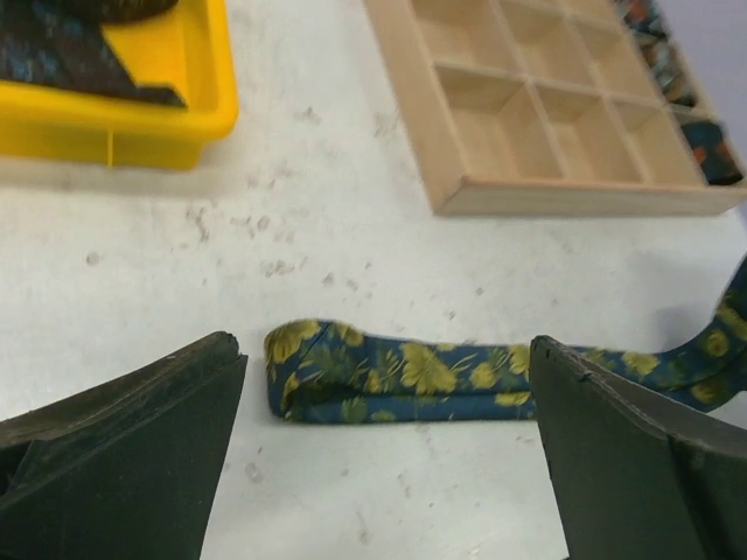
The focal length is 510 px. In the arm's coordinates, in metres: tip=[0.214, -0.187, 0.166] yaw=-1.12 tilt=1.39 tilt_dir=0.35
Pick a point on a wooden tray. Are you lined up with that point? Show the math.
Wooden tray: at (542, 119)
Spot straight below the gripper: (256, 437)
Error right in the picture ~ 0.199 m
Error up in the picture ~ 0.284 m
Picture right, in the arm's axes = (cos(yaw), sin(yaw)) = (cos(-1.12), sin(-1.12)) = (0.436, -0.900)
Picture up, in the arm's axes = (-sin(yaw), cos(yaw)) = (0.900, 0.436)
Move = error right * picture right + error up * picture up = 0.199 * (0.436, -0.900) + 0.284 * (0.900, 0.436) = (0.342, -0.055) m
Target = tip + move = (0.214, -0.187) + (0.342, -0.055) = (0.556, -0.242) m
Length of the move = sqrt(0.342**2 + (-0.055)**2) = 0.346 m
Lined up (within 0.02 m)? 0.346 >= 0.02, so no
